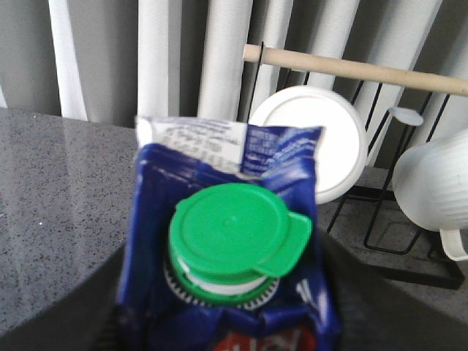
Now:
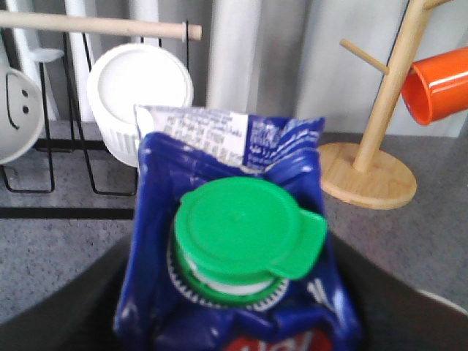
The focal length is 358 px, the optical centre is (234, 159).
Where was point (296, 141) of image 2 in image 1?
moved
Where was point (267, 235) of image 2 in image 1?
moved
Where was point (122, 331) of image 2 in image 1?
on the gripper
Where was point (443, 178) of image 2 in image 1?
out of view
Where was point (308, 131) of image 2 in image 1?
moved
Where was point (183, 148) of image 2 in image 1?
moved
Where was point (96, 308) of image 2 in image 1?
on the gripper
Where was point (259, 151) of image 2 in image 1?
moved
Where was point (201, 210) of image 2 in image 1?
moved
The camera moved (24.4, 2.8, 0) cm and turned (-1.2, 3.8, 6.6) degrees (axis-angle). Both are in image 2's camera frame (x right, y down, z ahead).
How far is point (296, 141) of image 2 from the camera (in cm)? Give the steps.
Same point in image 1: it moved, so can't triangulate
Depth ≈ 9.9 cm
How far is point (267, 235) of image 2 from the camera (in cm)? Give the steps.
Same point in image 1: it moved, so can't triangulate
Depth ≈ 8.0 cm
